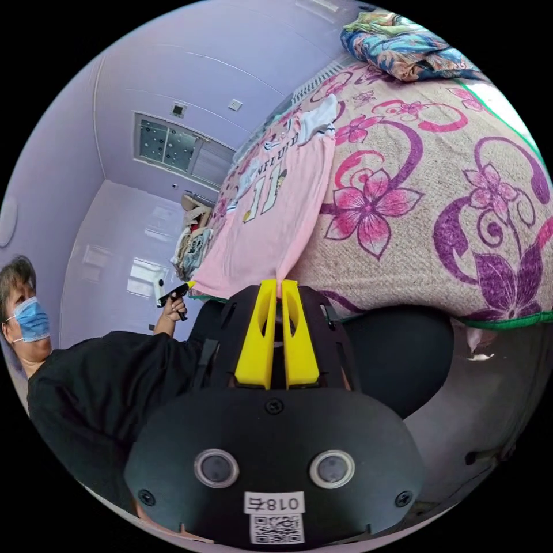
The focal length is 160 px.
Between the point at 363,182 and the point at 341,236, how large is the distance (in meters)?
0.101

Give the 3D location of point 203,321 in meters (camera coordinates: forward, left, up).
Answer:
(0.715, 0.356, -0.187)

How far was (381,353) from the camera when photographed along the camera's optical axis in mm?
165

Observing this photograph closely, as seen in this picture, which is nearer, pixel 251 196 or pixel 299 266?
pixel 299 266

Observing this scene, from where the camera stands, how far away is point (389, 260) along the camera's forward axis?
6.59 inches

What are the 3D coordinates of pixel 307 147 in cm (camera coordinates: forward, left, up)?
(36.9, -8.6, 38.9)

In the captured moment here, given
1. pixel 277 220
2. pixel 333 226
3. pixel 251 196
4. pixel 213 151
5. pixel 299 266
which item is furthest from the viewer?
pixel 213 151

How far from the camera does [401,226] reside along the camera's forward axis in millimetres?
157

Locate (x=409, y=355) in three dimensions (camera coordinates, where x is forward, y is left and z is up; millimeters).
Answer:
(140, -153, -85)

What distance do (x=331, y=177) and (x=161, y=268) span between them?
3.439 m

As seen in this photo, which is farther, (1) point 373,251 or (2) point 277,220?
(2) point 277,220

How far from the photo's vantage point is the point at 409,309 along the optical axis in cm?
15.8

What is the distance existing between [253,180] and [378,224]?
0.650 m

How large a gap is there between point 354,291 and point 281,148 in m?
0.640

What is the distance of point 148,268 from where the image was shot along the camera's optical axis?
8.398 ft

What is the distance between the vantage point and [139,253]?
7.921 ft

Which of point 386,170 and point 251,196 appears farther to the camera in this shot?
point 251,196

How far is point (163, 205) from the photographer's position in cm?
264.3

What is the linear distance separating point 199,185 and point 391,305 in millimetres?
3048

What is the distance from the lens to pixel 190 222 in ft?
8.663

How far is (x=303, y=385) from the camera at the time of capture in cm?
5.8

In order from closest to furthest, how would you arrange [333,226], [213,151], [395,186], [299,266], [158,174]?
[395,186] → [333,226] → [299,266] → [213,151] → [158,174]

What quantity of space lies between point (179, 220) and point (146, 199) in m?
0.879
